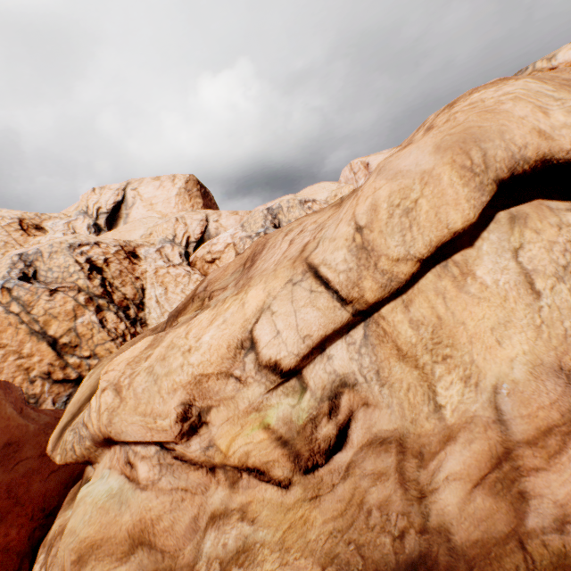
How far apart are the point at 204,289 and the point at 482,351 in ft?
28.4

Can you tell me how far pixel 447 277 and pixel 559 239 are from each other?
2223 mm

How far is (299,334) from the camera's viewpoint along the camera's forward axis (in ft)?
22.1

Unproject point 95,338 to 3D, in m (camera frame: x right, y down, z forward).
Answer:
(-19.11, 5.33, 28.64)

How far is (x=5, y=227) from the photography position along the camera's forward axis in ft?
198

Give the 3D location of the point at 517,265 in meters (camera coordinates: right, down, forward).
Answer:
(4.87, -0.42, 6.01)

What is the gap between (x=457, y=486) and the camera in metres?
5.35

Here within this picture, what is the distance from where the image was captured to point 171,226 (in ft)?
134

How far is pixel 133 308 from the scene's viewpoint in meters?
32.7

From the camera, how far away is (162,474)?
23.3 ft

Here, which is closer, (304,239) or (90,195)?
(304,239)

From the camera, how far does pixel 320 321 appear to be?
671 cm

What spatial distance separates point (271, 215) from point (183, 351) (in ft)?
122

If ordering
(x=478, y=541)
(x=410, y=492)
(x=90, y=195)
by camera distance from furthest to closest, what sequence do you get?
(x=90, y=195)
(x=410, y=492)
(x=478, y=541)

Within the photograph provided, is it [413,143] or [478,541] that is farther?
[413,143]

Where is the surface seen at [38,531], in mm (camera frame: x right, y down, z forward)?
(-8985, 8952, 10398)

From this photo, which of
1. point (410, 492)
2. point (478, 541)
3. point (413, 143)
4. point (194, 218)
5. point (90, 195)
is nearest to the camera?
point (478, 541)

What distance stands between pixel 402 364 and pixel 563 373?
2788 mm

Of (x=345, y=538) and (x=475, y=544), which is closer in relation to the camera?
(x=475, y=544)

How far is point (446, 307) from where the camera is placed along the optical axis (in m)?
6.04

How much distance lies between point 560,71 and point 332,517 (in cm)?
1289

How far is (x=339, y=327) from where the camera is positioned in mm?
6762

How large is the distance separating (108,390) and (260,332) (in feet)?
12.7
